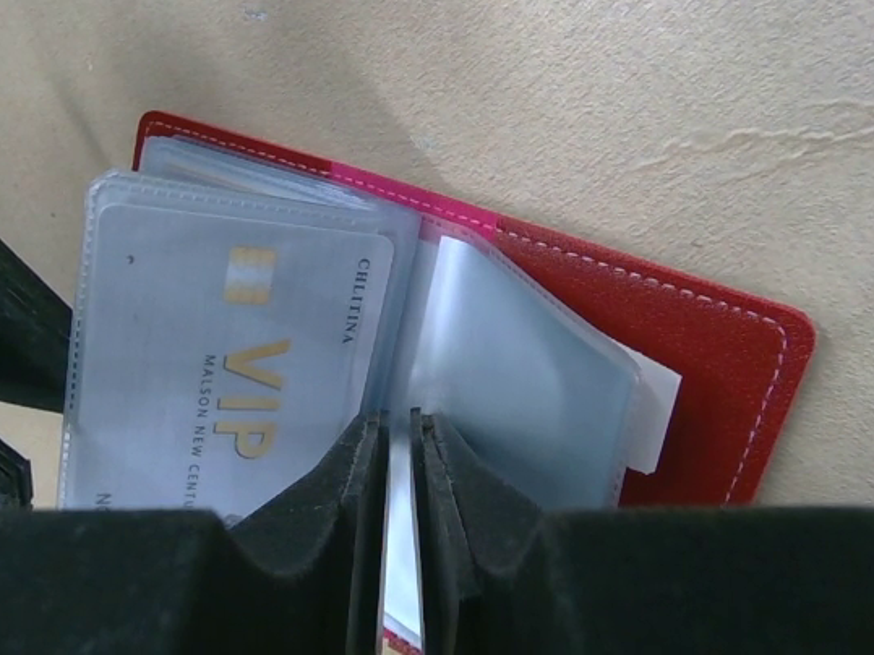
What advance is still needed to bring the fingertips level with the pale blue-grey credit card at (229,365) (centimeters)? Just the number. 0.5
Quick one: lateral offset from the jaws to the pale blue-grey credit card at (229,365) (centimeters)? left by 3.3
